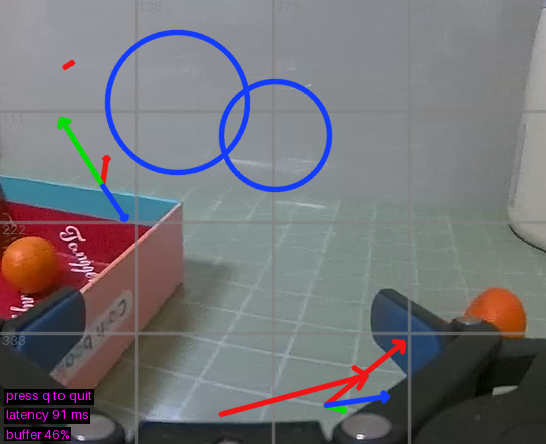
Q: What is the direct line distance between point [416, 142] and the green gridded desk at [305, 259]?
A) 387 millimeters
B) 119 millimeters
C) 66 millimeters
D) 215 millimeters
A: D
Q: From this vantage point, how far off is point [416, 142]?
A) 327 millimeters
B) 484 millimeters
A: B
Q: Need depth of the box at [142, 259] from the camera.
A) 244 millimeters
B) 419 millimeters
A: A
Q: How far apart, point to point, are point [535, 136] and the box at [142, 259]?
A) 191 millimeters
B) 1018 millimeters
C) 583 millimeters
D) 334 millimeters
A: D
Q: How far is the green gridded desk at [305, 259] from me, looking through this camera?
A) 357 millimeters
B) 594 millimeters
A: A
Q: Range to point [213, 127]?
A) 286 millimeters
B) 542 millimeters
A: B
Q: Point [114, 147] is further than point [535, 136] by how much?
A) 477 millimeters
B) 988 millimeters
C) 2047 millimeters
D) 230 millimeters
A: D
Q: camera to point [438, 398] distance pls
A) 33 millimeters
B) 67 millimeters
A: B
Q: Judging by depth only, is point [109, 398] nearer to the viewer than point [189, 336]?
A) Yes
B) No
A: A
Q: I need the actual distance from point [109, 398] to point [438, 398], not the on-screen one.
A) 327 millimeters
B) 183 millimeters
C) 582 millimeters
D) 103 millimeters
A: B
